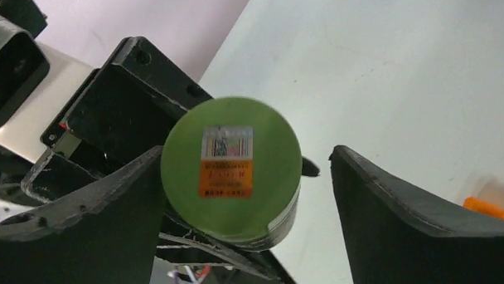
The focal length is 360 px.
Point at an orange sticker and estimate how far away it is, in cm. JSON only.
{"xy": [227, 140], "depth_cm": 12.4}
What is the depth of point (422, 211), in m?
0.080
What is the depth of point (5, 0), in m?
0.160
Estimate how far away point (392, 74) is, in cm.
47.2
